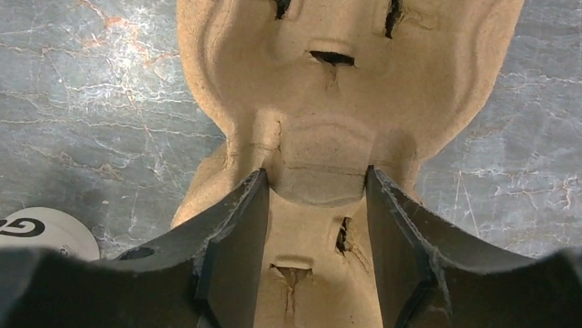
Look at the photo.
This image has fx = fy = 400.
How far to the side of the end effector does the white printed cup seen at column 38, row 227 lie in cm? Positive means right.
-15.2

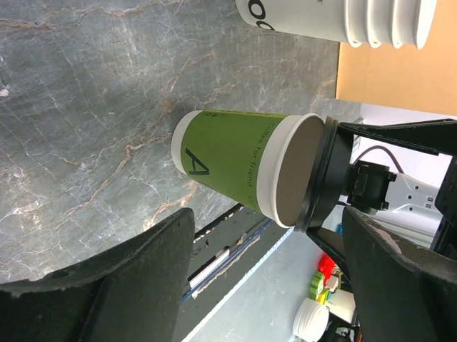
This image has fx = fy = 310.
How far to the side of the end effector does the cup seen at column 245, row 152 lie in cm? Use signs: + is right.
-1.4

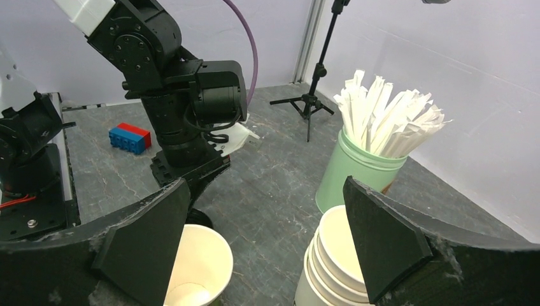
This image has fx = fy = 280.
How far to the side of the end effector does the cup seen at column 201, row 274 lie in cm? Use signs: + is right.
-8.1

